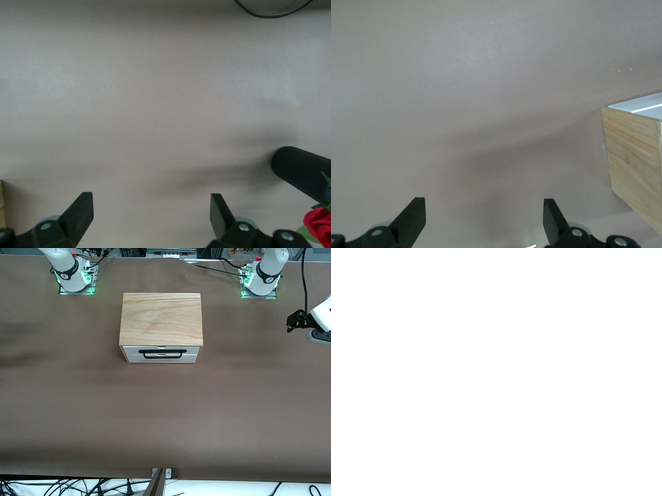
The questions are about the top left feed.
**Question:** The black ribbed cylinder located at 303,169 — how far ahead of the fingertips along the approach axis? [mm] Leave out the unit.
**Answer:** 258

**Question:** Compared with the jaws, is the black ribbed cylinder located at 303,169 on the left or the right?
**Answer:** right

